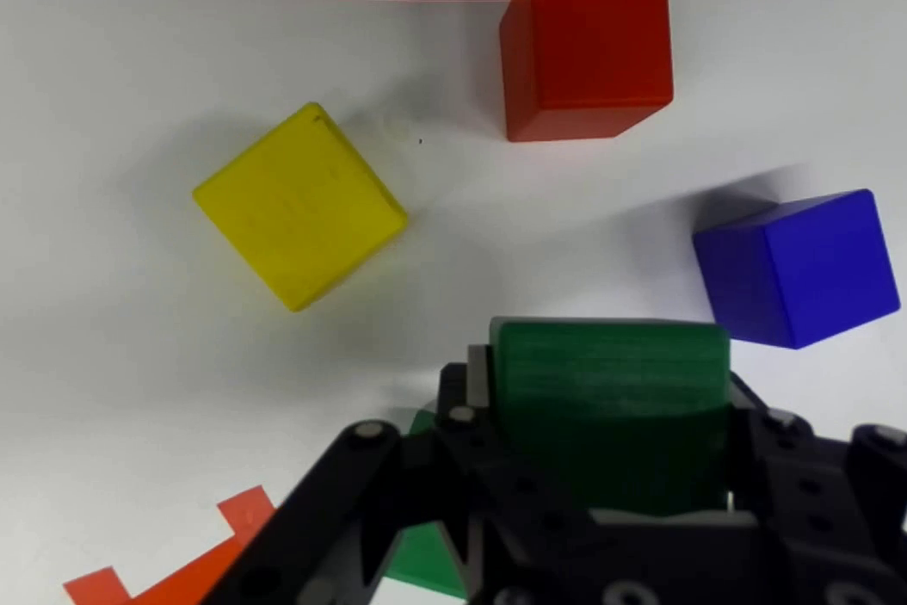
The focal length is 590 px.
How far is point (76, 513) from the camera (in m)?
0.227
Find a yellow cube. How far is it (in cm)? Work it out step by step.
Pixel: (298, 203)
Edges: (252, 145), (351, 271)
Apparent size = √((351 - 252)² + (271 - 145)²) = 160 px
Real size ≈ 5.0 cm
Distance from the camera = focal length · real size / apparent size = 590 · 5.0 / 160 = 18.4 cm
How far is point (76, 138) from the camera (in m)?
0.222
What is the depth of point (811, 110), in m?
0.272
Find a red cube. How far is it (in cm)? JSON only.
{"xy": [589, 80], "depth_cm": 20.3}
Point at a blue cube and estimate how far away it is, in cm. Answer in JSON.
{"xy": [795, 261], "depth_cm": 21.9}
